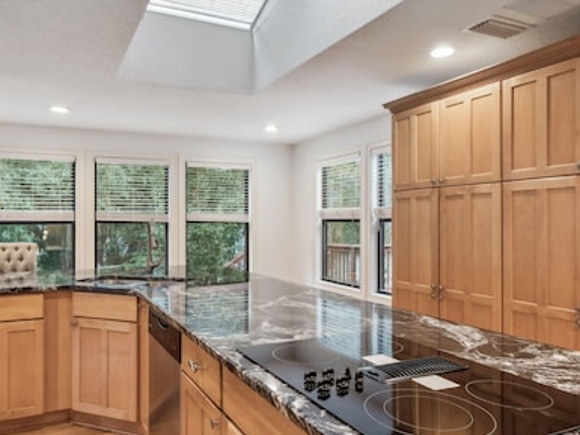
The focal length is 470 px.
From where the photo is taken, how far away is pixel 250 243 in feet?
19.3

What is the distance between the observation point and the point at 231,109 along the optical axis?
164 inches

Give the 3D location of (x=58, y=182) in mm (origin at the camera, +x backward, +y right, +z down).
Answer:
(-4896, -2511, -375)

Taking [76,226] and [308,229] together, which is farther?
[308,229]

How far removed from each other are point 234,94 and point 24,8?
67.0 inches

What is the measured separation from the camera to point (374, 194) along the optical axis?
480 cm

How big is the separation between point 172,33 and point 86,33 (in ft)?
3.02

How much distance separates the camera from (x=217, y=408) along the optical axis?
5.24 ft

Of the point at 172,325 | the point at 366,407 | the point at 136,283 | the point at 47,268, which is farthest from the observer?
the point at 47,268

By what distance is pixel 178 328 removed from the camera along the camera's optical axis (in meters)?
2.01

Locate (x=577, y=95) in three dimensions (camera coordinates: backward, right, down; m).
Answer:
(-2.52, 1.43, -0.61)

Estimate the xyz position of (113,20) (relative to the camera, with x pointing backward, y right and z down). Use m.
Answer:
(-2.34, -0.90, -1.00)

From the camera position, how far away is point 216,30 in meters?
3.40

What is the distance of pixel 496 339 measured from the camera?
1.80 m

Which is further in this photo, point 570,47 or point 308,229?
point 308,229

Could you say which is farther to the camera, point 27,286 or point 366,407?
point 27,286

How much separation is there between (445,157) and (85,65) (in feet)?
8.02

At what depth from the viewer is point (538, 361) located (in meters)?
1.52

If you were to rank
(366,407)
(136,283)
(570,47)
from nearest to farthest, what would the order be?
(366,407) < (570,47) < (136,283)

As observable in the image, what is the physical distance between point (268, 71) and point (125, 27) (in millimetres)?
1192

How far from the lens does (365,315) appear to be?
7.23 feet

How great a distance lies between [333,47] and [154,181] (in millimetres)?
3248

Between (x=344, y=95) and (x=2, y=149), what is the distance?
347 cm
